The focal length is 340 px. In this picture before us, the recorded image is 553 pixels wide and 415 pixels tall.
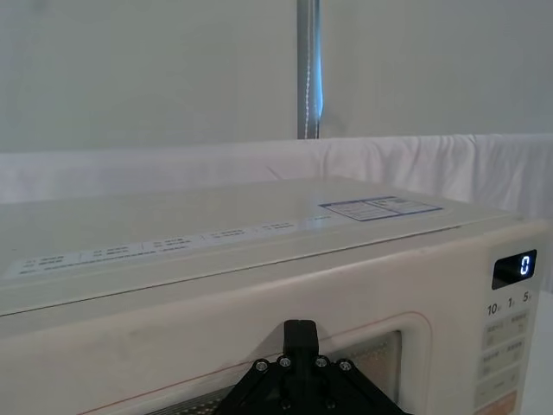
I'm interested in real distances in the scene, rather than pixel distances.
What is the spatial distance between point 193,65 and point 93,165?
366 millimetres

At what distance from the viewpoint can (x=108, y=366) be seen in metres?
0.140

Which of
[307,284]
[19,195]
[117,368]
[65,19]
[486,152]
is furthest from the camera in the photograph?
[486,152]

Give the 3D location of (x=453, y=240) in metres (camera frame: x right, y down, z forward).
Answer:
(0.117, 0.022, 0.229)

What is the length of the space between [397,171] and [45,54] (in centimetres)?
67.9

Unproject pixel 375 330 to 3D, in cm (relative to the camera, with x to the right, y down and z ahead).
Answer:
(5.7, 7.2, 20.1)

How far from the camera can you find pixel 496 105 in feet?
3.351

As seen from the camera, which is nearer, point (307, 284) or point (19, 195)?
point (307, 284)

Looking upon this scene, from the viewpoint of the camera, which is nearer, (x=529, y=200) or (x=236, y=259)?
(x=236, y=259)

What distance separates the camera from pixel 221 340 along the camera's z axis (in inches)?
6.16

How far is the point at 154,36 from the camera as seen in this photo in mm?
675

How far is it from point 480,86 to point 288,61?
0.602 metres

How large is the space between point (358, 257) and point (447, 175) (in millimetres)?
579

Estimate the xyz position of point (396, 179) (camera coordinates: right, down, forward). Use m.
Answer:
(0.218, -0.053, 0.636)

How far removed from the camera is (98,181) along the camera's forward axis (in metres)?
0.448

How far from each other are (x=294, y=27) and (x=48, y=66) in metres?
0.504

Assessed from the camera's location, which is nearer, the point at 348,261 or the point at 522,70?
the point at 348,261

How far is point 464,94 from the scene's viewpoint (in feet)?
3.187

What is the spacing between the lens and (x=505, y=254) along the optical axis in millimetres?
254

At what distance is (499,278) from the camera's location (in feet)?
0.840

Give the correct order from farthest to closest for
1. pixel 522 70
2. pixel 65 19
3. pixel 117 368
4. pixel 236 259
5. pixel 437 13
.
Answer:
1. pixel 522 70
2. pixel 437 13
3. pixel 65 19
4. pixel 236 259
5. pixel 117 368

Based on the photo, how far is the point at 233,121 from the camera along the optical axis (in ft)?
2.504

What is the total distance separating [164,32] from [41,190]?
1.387 feet
